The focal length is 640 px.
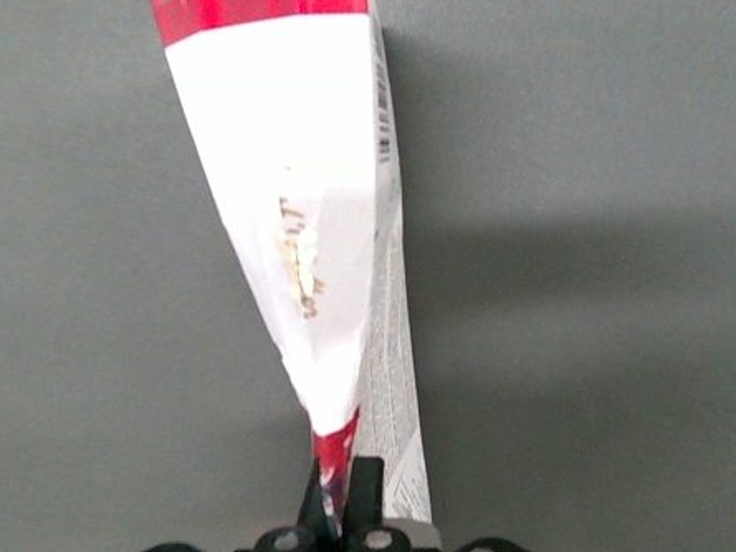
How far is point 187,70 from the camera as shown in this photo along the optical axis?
0.12m

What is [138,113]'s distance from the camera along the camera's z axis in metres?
0.23

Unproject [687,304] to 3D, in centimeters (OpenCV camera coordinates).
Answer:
(11.8, 1.1, 23.3)

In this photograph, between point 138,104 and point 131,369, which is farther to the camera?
point 131,369

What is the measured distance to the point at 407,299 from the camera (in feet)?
0.79

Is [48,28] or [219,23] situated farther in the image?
[48,28]

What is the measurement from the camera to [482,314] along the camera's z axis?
239 millimetres

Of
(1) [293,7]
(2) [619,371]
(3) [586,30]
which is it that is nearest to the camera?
(1) [293,7]

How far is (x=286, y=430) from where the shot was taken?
25.5 cm

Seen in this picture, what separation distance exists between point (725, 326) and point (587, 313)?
0.168ft

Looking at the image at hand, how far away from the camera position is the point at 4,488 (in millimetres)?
271

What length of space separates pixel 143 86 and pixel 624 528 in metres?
0.25

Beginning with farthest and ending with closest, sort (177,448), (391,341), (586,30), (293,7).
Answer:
(177,448) → (586,30) → (391,341) → (293,7)

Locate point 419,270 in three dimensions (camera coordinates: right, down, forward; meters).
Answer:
(0.019, -0.002, 0.238)

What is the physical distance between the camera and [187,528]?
268 mm

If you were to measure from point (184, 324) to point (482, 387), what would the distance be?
0.384 ft

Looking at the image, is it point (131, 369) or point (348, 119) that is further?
point (131, 369)

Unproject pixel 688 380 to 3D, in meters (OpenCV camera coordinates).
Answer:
(0.122, 0.040, 0.238)

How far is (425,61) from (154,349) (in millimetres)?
149

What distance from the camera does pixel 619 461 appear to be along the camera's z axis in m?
0.25

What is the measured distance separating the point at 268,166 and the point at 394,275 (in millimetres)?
91

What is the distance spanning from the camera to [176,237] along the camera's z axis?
0.24m
